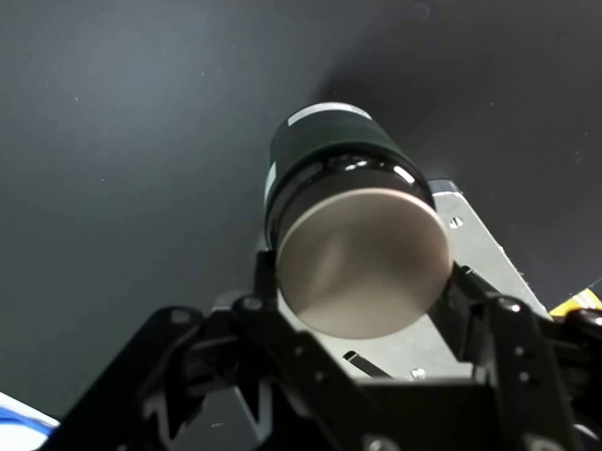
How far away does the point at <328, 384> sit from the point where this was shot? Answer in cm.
approx. 8.6 centimetres
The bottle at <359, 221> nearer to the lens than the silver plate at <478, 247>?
yes
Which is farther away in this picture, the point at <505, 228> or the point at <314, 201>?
the point at <505, 228>
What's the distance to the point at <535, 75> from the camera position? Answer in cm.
approx. 27.7 centimetres
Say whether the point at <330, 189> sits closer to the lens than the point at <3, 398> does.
yes
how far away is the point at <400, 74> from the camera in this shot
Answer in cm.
approx. 27.8 centimetres
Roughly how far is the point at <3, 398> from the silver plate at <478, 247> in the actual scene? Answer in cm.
approx. 48.7 centimetres
